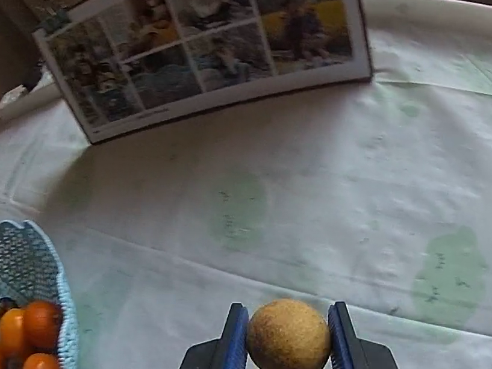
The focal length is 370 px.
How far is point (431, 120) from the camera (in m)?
0.263
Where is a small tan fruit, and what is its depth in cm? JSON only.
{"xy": [289, 342], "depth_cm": 10.8}
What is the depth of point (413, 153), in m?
0.255
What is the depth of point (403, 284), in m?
0.216
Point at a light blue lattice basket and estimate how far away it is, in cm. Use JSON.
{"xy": [15, 263], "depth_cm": 27.8}
